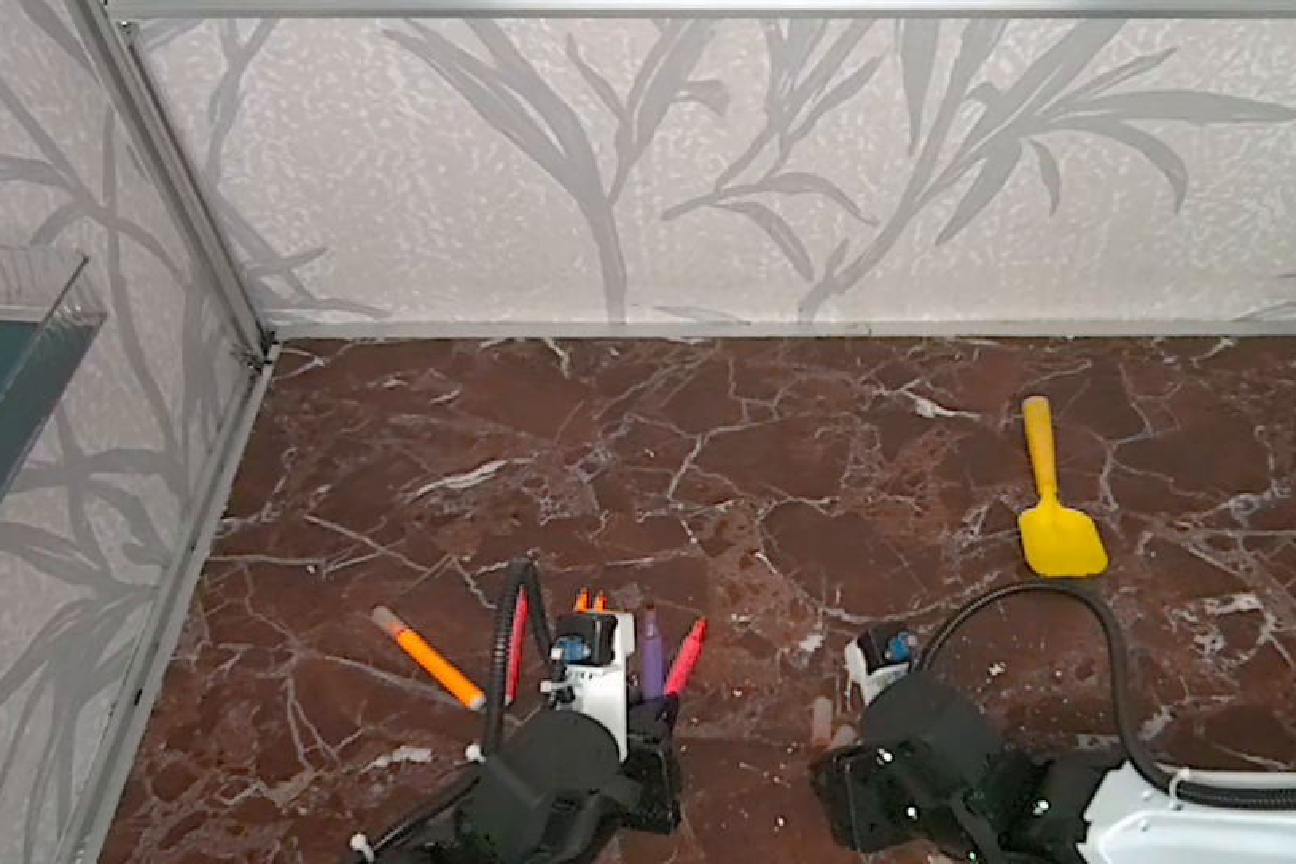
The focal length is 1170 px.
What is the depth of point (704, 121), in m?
1.09
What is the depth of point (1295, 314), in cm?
128.2
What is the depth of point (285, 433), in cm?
115.8
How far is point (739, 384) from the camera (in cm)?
120.3
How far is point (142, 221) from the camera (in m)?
1.08
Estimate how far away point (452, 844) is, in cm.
65.0
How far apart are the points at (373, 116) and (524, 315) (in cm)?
27.5
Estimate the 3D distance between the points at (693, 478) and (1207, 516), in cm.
48.4
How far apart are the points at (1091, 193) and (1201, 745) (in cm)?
53.4
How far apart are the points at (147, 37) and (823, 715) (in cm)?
81.5
